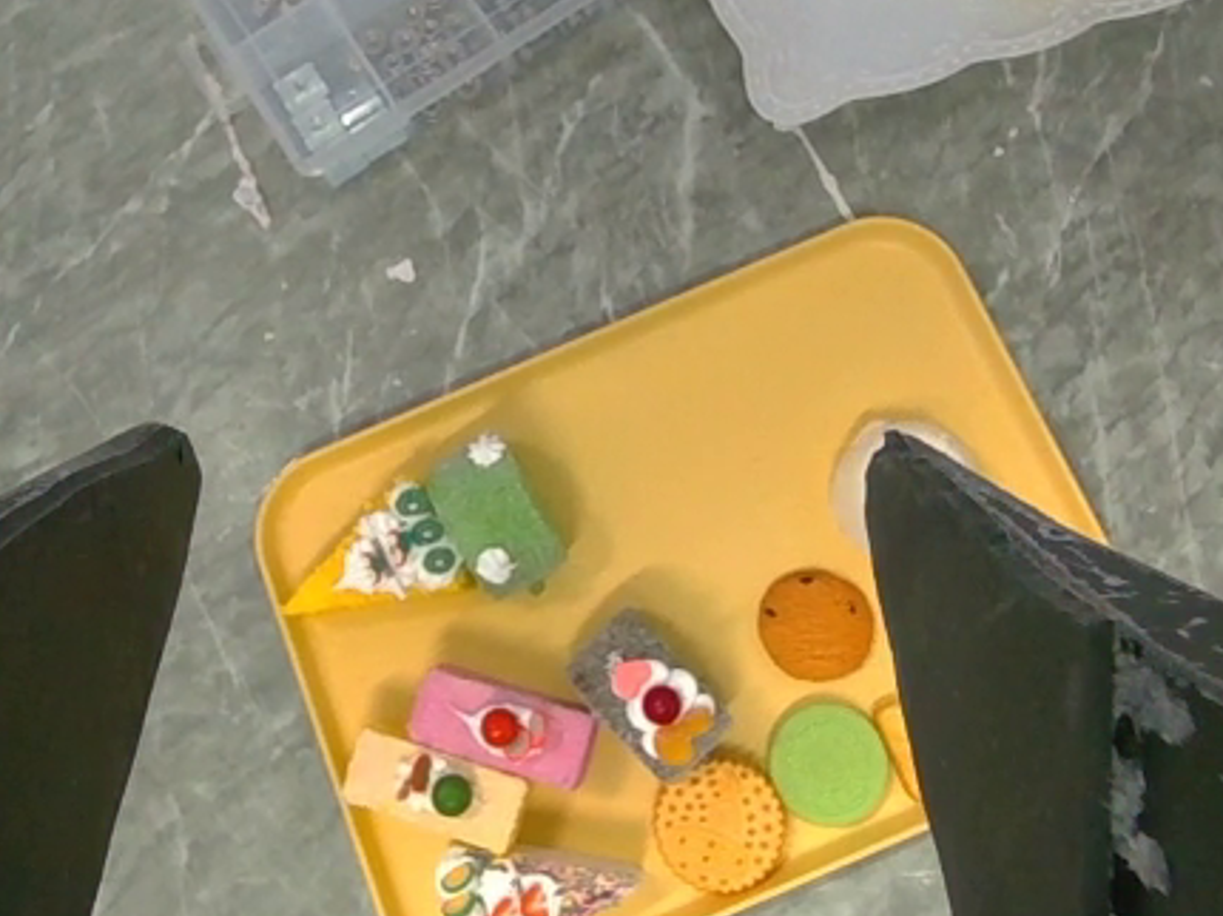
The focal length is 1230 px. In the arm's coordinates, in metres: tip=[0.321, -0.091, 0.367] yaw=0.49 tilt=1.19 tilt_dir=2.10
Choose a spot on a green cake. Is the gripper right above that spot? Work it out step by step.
Green cake: at (490, 513)
Going straight down, the gripper lands at: (637, 613)
Gap right in the image ≈ -0.054 m
Gap up in the image ≈ 0.035 m
Image right, in the arm's axes = (cos(yaw), sin(yaw)) = (cos(0.49), sin(0.49)) = (0.882, 0.471)
Image up, in the arm's axes = (-sin(yaw), cos(yaw)) = (-0.471, 0.882)
Move = gap right · image right + gap up · image up = -0.054 · (0.882, 0.471) + 0.035 · (-0.471, 0.882) = (-0.064, 0.005) m
Target = tip + move = (0.321, -0.091) + (-0.064, 0.005) = (0.257, -0.086) m
Length of the move = √((-0.064)² + 0.005²) = 0.064 m
Lined up (within 0.02 m)? 0.064 ≥ 0.02, so no
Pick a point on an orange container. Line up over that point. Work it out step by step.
Orange container: at (681, 419)
Going straight down, the gripper lands at: (637, 613)
Gap right in the image ≈ 0.016 m
Gap up in the image ≈ 0.080 m
Image right, in the arm's axes = (cos(yaw), sin(yaw)) = (cos(0.49), sin(0.49)) = (0.882, 0.471)
Image up, in the arm's axes = (-sin(yaw), cos(yaw)) = (-0.471, 0.882)
Move = gap right · image right + gap up · image up = 0.016 · (0.882, 0.471) + 0.080 · (-0.471, 0.882) = (-0.024, 0.078) m
Target = tip + move = (0.321, -0.091) + (-0.024, 0.078) = (0.297, -0.013) m
Length of the move = √((-0.024)² + 0.078²) = 0.082 m
Lined up to begin with (within 0.02 m)? 0.082 ≥ 0.02, so no
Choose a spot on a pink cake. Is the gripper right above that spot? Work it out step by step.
Pink cake: at (482, 718)
Going straight down, the gripper lands at: (637, 613)
Gap right in the image ≈ -0.056 m
Gap up in the image ≈ -0.037 m
Image right, in the arm's axes = (cos(yaw), sin(yaw)) = (cos(0.49), sin(0.49)) = (0.882, 0.471)
Image up, in the arm's axes = (-sin(yaw), cos(yaw)) = (-0.471, 0.882)
Move = gap right · image right + gap up · image up = -0.056 · (0.882, 0.471) + (-0.037) · (-0.471, 0.882) = (-0.032, -0.059) m
Target = tip + move = (0.321, -0.091) + (-0.032, -0.059) = (0.289, -0.150) m
Length of the move = √((-0.032)² + (-0.059)²) = 0.067 m
Lined up (within 0.02 m)? 0.067 ≥ 0.02, so no
